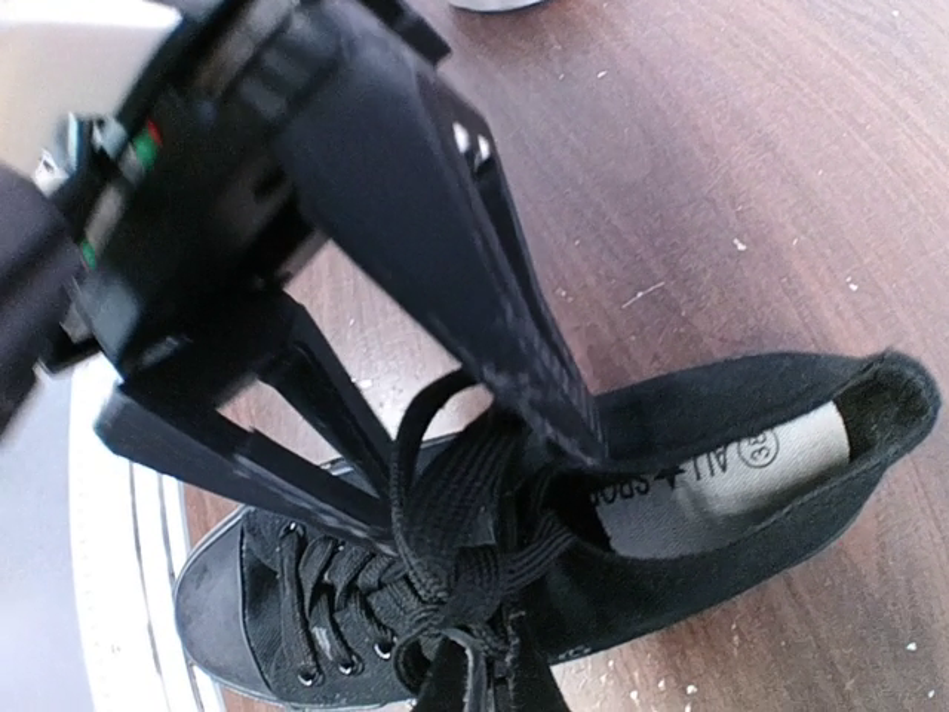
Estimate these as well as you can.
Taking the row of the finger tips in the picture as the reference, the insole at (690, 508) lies above it.
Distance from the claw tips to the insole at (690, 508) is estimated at 7.3 cm.
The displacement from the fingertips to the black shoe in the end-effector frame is 1.1 cm to the right, 0.3 cm up and 1.5 cm forward.
